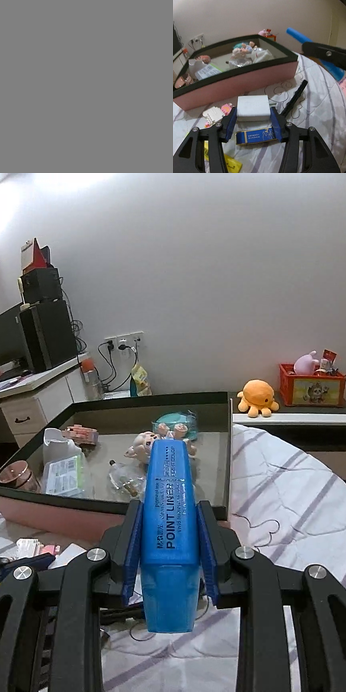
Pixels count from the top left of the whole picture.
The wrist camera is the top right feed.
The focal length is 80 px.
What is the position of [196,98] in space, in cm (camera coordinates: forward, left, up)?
(11.9, 11.7, -2.1)

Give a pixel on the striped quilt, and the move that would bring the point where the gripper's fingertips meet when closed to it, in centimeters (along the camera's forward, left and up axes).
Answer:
[314,106], offset (0.3, -12.2, -0.3)

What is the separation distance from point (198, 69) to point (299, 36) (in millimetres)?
229

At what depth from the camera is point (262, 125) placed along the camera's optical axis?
118 millimetres

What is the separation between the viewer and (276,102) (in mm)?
146

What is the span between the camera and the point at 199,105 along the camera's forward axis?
0.437 feet

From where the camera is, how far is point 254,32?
3.642 ft

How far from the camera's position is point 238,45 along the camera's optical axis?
0.259 m

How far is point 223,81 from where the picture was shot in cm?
12.2

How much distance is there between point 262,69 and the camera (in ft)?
0.449

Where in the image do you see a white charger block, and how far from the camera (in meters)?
(253,108), 0.109 meters

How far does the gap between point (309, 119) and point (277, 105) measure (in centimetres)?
6.7

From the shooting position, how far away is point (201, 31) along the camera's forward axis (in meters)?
0.746

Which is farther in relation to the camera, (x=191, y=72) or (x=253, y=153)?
(x=191, y=72)

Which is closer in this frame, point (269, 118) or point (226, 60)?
point (269, 118)

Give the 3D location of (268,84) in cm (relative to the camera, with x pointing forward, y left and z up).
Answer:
(16.8, -1.8, 0.5)

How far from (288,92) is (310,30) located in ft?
7.157

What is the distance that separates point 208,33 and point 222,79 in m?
1.230

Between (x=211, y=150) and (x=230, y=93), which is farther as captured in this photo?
(x=230, y=93)
